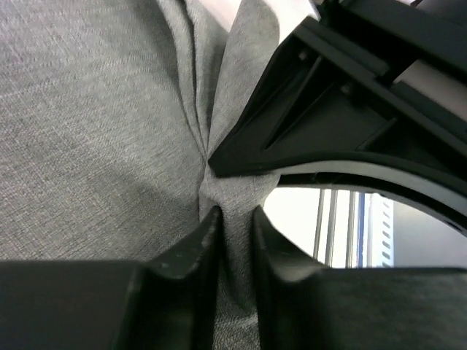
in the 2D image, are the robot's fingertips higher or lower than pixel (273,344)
In the 2D image, the robot's fingertips appear higher than pixel (273,344).
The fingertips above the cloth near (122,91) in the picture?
Nope.
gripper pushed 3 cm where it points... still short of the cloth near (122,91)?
Yep
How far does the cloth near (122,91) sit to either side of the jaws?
Estimate: 5.6 cm to the left.
